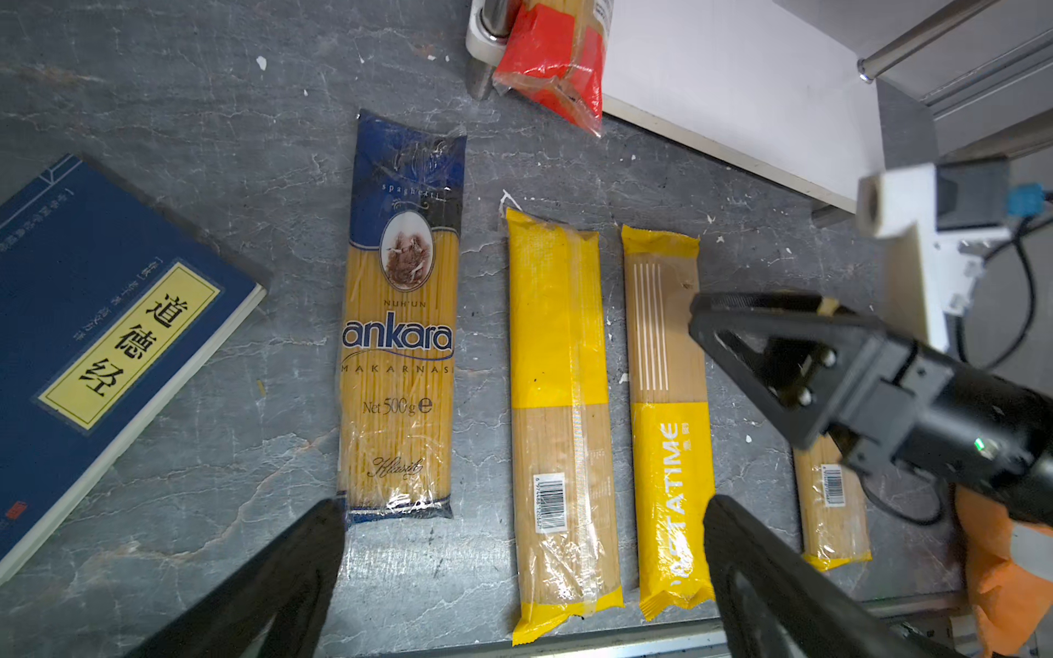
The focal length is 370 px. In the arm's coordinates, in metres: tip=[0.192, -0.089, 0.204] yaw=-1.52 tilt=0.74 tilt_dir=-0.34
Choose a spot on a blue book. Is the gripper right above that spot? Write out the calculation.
Blue book: at (122, 302)
Where the gripper would land: (438, 445)
Error right in the image ≈ -0.184 m
Error up in the image ≈ 0.080 m
Image right, in the arm's axes = (cos(yaw), sin(yaw)) = (cos(-1.52), sin(-1.52)) = (0.051, -0.999)
Image up, in the arm's axes = (-sin(yaw), cos(yaw)) = (0.999, 0.051)
Move = error right × image right + error up × image up = -0.184 × (0.051, -0.999) + 0.080 × (0.999, 0.051) = (0.071, 0.188) m
Goal = tip + move = (0.192, -0.089) + (0.071, 0.188) = (0.263, 0.099) m
Length of the move = √(0.071² + 0.188²) = 0.201 m
Lined up (within 0.02 m)? 0.201 ≥ 0.02, so no
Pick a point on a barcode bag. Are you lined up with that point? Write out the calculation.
Barcode bag: at (561, 414)
Where the gripper would land: (438, 445)
Error right in the image ≈ 0.094 m
Error up in the image ≈ 0.017 m
Image right, in the arm's axes = (cos(yaw), sin(yaw)) = (cos(-1.52), sin(-1.52)) = (0.051, -0.999)
Image up, in the arm's axes = (-sin(yaw), cos(yaw)) = (0.999, 0.051)
Move = error right × image right + error up × image up = 0.094 × (0.051, -0.999) + 0.017 × (0.999, 0.051) = (0.022, -0.093) m
Goal = tip + move = (0.192, -0.089) + (0.022, -0.093) = (0.214, -0.182) m
Length of the move = √(0.022² + (-0.093)²) = 0.096 m
Lined up (within 0.02 m)? 0.096 ≥ 0.02, so no
